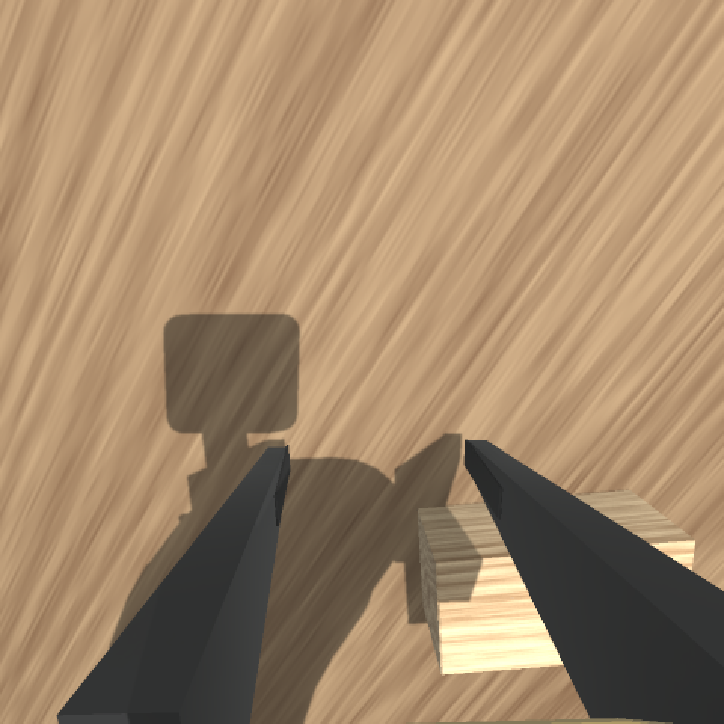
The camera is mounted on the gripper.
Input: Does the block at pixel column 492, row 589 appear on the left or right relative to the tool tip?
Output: right
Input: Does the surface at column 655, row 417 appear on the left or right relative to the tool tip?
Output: right
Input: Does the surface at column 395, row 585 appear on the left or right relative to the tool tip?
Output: right
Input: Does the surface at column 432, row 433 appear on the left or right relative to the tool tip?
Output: right
